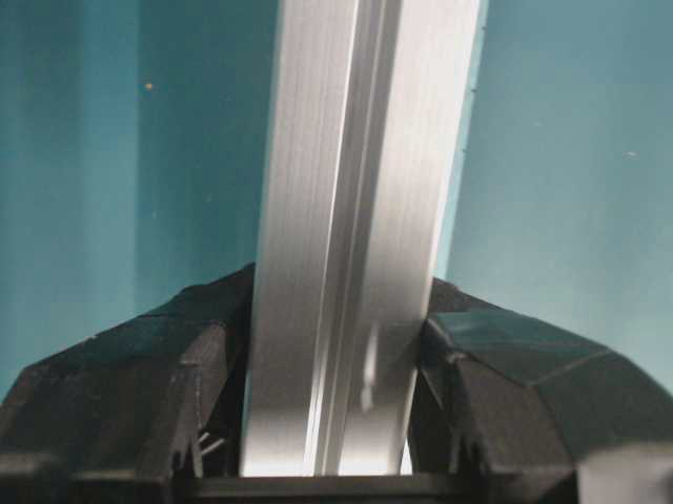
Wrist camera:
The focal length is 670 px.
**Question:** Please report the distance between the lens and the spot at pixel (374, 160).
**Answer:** Approx. 10.6 centimeters.

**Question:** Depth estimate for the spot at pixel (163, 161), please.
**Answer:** Approx. 22.4 centimeters.

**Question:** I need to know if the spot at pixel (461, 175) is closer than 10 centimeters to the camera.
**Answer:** No.

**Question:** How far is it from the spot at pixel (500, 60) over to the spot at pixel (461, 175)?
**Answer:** Approx. 3.9 centimeters.

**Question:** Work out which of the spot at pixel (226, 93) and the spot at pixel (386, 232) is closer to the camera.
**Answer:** The spot at pixel (386, 232).

